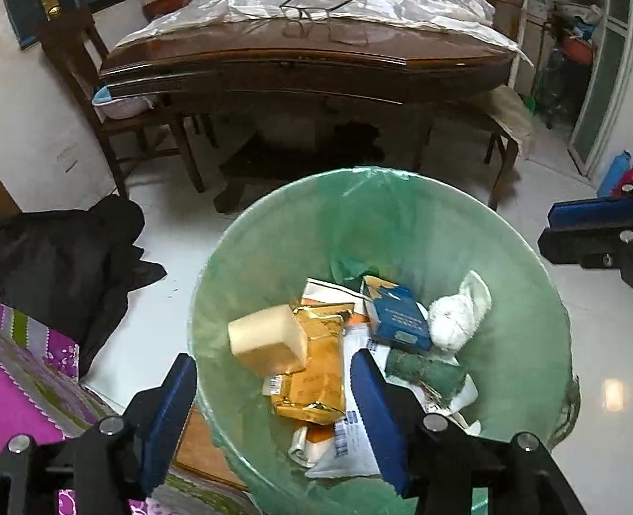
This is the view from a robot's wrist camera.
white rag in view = 1
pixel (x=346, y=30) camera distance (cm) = 52
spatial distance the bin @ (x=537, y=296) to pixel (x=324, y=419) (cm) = 18
